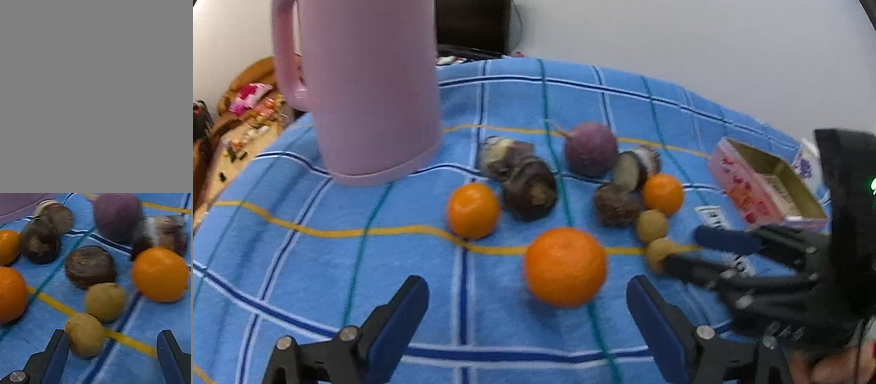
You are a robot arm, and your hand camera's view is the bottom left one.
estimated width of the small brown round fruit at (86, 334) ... 2.6 centimeters.
